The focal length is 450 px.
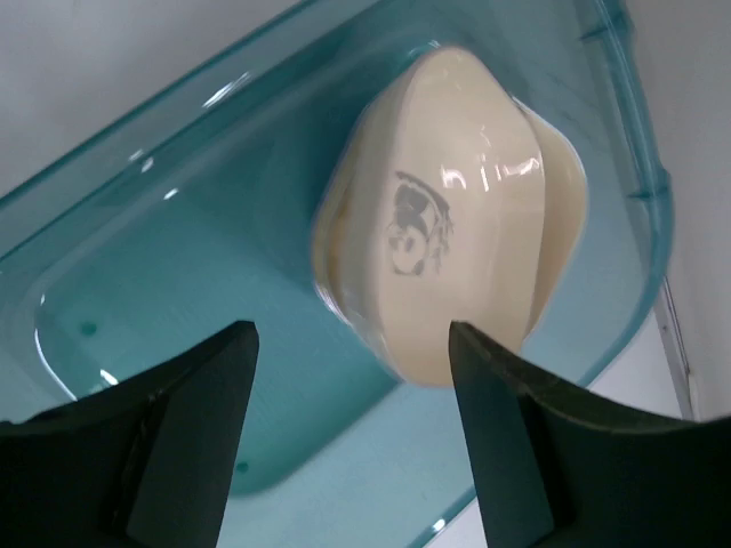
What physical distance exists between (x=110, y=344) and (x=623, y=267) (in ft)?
1.292

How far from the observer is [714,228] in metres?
0.352

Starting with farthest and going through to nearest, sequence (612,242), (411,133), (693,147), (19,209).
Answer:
(612,242)
(693,147)
(411,133)
(19,209)

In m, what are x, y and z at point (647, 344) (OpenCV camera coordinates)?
(0.270, 0.062, 0.429)

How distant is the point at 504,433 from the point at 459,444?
289mm

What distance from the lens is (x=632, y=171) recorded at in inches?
14.55

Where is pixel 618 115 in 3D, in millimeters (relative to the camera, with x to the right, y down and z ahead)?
(194, -128, 344)

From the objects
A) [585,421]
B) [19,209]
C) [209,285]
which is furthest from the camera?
[209,285]

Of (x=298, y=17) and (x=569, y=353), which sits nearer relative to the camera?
(x=298, y=17)

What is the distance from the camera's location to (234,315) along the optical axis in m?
0.262

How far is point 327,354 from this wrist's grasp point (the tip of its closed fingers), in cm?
14.7

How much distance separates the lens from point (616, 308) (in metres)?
0.397

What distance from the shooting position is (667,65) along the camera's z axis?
30.8cm

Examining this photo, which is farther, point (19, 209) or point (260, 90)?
point (260, 90)

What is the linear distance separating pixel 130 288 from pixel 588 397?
0.228 metres

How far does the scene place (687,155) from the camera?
33.5 centimetres

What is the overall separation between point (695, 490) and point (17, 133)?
26.5 cm

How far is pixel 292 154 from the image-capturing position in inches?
9.95

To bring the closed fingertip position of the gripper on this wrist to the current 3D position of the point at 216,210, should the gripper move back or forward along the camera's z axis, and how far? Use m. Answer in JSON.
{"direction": "forward", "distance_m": 0.094}

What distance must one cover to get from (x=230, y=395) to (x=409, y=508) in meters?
0.285

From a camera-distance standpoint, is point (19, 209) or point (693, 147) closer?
point (19, 209)

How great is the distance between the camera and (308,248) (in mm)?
270

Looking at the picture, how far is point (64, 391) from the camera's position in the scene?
0.235 metres

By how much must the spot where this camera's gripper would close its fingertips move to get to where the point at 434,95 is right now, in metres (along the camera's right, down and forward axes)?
(0.036, -0.101, 0.055)

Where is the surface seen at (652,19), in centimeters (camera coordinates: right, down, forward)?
(19.2, -17.6, 29.9)

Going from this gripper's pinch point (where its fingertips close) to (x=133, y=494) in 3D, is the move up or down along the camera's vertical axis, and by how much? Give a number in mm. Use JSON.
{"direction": "down", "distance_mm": 18}

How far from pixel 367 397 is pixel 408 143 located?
0.594 ft
